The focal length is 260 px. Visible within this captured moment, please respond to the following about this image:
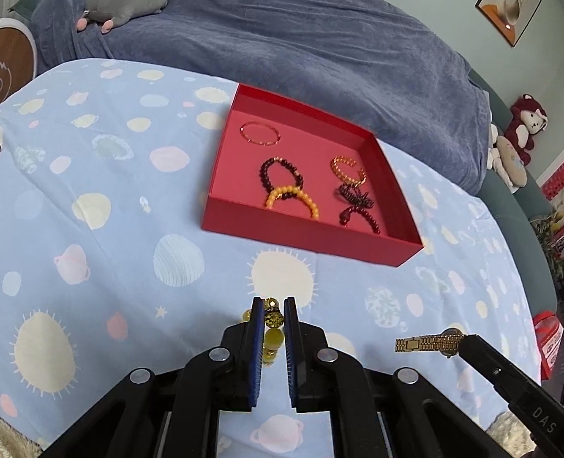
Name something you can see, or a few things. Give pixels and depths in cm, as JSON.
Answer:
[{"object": "gold watch", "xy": [427, 343], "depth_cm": 15.9}]

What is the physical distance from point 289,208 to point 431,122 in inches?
45.96

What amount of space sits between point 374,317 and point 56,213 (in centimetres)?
33.7

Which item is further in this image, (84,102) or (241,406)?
(84,102)

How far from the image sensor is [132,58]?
0.654 meters

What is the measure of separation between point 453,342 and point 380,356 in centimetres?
9.2

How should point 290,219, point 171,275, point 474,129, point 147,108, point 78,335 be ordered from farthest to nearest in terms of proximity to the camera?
point 474,129, point 147,108, point 290,219, point 171,275, point 78,335

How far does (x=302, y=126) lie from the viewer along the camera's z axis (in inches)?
15.87

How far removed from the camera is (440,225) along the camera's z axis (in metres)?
0.424

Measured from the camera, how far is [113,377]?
0.433ft

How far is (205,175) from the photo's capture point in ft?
0.906

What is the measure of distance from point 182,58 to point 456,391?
3.497 ft

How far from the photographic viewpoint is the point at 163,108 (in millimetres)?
325

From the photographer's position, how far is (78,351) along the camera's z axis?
0.130 meters

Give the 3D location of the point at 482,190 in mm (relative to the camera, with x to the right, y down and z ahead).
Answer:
(1099, -221, 1101)

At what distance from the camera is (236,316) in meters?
0.200

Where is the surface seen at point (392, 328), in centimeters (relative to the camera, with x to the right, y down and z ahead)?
(12.0, 10.7, 24.9)

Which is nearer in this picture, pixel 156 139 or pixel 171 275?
pixel 171 275
